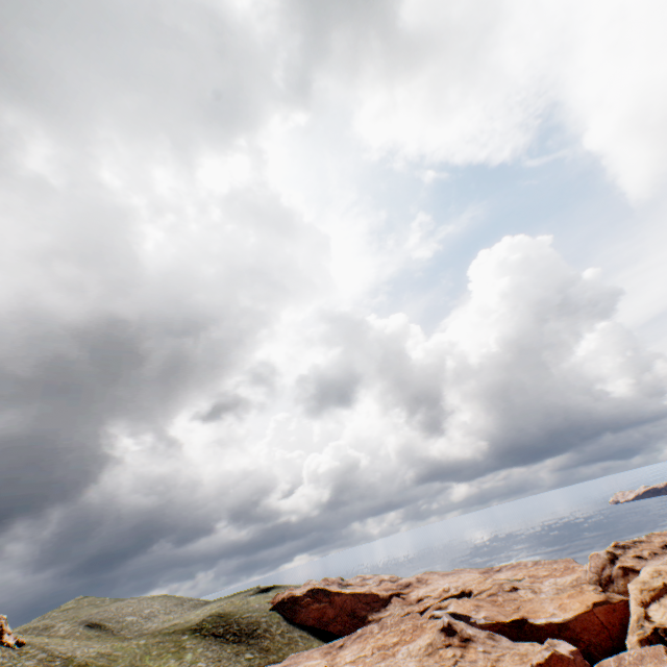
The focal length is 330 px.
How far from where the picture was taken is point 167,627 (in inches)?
2749

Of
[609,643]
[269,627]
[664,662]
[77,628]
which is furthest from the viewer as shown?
[77,628]

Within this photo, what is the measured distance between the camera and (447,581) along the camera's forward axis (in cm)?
7900

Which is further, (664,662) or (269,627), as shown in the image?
(269,627)

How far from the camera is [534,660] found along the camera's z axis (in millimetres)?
37844

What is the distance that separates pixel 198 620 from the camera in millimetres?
69875

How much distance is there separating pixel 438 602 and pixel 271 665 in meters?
30.3

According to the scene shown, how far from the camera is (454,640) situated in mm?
46719

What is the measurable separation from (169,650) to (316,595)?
93.7 feet

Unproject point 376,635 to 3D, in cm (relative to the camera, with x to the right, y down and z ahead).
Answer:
(720, 5021, 5550)

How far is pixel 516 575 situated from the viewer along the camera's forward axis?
3115 inches

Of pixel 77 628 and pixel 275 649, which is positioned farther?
pixel 77 628

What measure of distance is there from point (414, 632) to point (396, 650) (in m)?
5.07

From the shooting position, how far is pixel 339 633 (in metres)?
66.6

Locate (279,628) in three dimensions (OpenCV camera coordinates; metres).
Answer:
(-10.43, 57.42, 64.81)

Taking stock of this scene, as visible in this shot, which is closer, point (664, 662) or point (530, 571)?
point (664, 662)

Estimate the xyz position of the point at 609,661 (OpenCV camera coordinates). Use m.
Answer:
(33.04, 39.28, 39.97)

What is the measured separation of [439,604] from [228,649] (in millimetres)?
37708

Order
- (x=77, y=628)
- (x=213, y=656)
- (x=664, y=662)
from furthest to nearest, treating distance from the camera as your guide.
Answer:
(x=77, y=628) → (x=213, y=656) → (x=664, y=662)

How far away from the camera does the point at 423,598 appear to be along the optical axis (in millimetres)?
73000

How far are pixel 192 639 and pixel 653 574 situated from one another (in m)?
78.8

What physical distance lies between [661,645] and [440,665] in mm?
24025

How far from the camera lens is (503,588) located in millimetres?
63969
